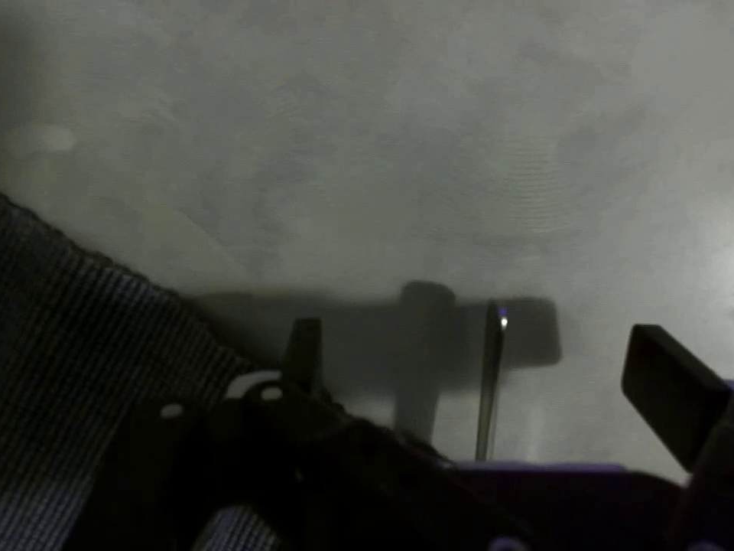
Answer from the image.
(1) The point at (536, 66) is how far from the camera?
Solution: 16.8 centimeters
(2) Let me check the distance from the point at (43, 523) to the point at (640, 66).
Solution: 24.2 centimeters
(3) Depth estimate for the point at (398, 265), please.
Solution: 17.9 centimeters
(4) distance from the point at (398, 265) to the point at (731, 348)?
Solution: 11.2 centimeters
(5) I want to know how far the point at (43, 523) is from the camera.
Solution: 19.1 centimeters
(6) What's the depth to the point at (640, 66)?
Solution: 16.7 centimeters
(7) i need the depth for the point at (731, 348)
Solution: 18.1 centimeters
